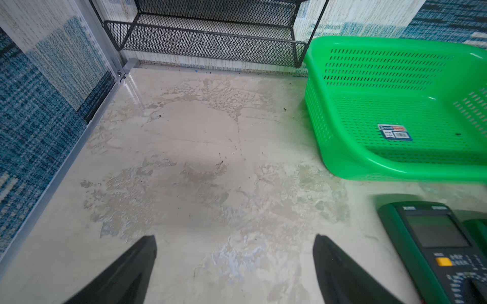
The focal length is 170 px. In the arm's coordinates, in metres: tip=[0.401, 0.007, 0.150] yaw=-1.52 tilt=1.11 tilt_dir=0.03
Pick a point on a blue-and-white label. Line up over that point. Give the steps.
Blue-and-white label: at (394, 132)
Spot straight below the gripper: (231, 264)
Gap right in the picture ≈ 0.303 m
Gap up in the picture ≈ 0.196 m
Picture right, in the arm's axes = (cos(yaw), sin(yaw)) = (cos(-1.52), sin(-1.52)) = (0.051, -0.999)
Picture up, in the arm's axes = (-sin(yaw), cos(yaw)) = (0.999, 0.051)
Move = gap right × picture right + gap up × picture up = 0.303 × (0.051, -0.999) + 0.196 × (0.999, 0.051) = (0.211, -0.293) m
New position = tip + move = (0.401, 0.007) + (0.211, -0.293) = (0.612, -0.286) m
Distance to move = √(0.211² + (-0.293)²) = 0.361 m
Lined up to begin with (within 0.02 m)? 0.361 ≥ 0.02, so no
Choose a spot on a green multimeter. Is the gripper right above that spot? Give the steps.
Green multimeter: at (430, 252)
Spot straight below the gripper: (231, 264)
Gap right in the picture ≈ 0.226 m
Gap up in the picture ≈ 0.010 m
Picture right, in the arm's axes = (cos(yaw), sin(yaw)) = (cos(-1.52), sin(-1.52)) = (0.051, -0.999)
Picture up, in the arm's axes = (-sin(yaw), cos(yaw)) = (0.999, 0.051)
Move = gap right × picture right + gap up × picture up = 0.226 × (0.051, -0.999) + 0.010 × (0.999, 0.051) = (0.022, -0.225) m
New position = tip + move = (0.401, 0.007) + (0.022, -0.225) = (0.423, -0.218) m
Distance to move = √(0.022² + (-0.225)²) = 0.226 m
Lined up (within 0.02 m)? 0.226 ≥ 0.02, so no
